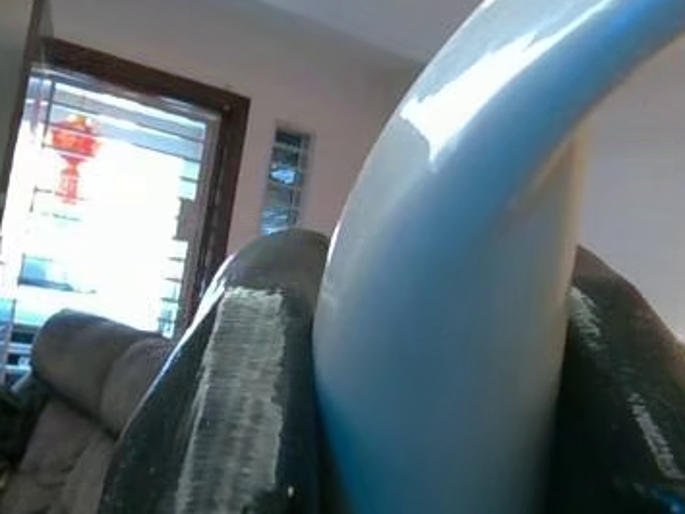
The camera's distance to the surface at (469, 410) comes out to 0.061 meters.
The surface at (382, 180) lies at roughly 0.062 meters from the camera.
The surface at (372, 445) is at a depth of 0.062 meters.
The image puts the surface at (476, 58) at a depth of 0.060 meters.
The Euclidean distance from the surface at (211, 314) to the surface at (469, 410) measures 0.023 meters.
